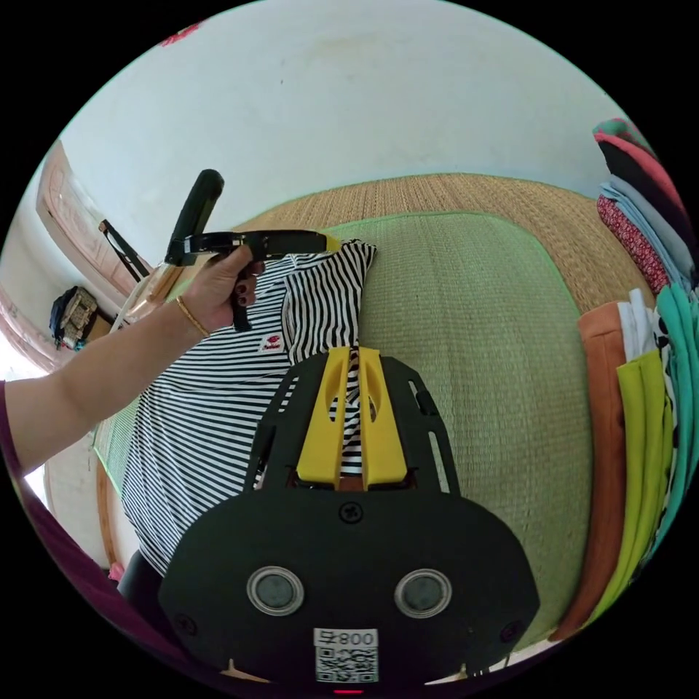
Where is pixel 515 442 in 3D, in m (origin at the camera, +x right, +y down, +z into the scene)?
(0.172, 0.094, 0.164)

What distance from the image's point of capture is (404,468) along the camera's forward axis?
0.200ft

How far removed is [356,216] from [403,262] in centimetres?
23.5

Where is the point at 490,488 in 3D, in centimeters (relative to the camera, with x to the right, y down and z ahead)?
(13.9, 13.6, 15.2)

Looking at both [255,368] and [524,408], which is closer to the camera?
[524,408]

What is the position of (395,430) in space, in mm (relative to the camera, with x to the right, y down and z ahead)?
(16, 29, 73)

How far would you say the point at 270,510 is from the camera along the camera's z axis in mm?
43

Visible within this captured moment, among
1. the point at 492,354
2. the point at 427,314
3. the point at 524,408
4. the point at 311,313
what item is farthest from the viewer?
the point at 311,313

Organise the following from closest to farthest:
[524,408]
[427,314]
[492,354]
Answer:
[524,408]
[492,354]
[427,314]

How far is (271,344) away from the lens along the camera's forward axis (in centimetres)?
32.0

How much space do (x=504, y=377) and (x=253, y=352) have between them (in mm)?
368

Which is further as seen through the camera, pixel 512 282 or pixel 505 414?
pixel 512 282

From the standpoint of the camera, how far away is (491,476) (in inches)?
6.21

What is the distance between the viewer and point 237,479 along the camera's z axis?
0.745ft

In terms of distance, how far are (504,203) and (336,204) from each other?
0.464 m

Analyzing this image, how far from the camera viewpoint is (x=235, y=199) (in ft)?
2.001

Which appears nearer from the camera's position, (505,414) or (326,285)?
(505,414)

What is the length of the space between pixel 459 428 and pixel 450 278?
21.7 centimetres

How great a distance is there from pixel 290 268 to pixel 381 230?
0.207 m

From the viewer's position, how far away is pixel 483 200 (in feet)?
1.192

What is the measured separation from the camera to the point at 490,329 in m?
0.228

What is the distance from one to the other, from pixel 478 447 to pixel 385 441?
0.173 m

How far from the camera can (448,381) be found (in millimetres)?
217
